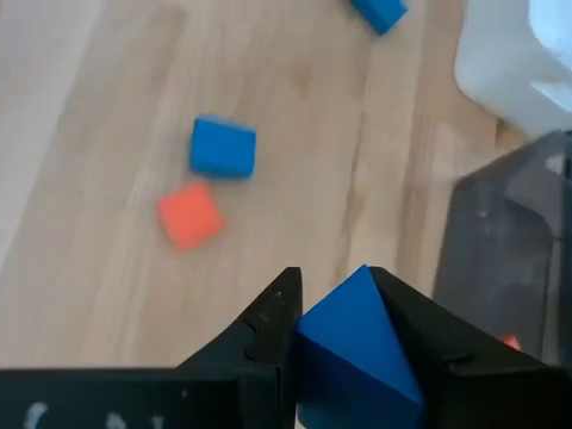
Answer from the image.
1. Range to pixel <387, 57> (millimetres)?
306 millimetres
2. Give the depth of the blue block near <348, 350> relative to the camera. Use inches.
2.9 inches
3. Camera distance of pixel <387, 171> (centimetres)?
28.7 centimetres
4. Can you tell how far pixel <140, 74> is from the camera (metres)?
0.231 metres
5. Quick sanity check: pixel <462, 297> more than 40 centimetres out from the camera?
No
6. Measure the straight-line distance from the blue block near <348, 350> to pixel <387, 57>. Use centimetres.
28.6 centimetres
